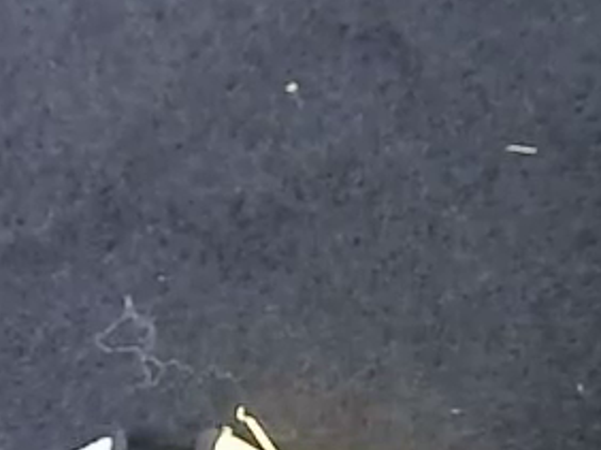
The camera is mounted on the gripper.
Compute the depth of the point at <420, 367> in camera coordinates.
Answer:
That's 4.9 inches.
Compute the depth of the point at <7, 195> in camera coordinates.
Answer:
That's 4.7 inches.
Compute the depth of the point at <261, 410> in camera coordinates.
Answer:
That's 4.8 inches.
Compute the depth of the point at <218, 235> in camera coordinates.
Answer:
That's 4.8 inches.
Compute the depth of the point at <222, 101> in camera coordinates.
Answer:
That's 4.8 inches.
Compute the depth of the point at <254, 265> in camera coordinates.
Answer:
That's 4.8 inches.
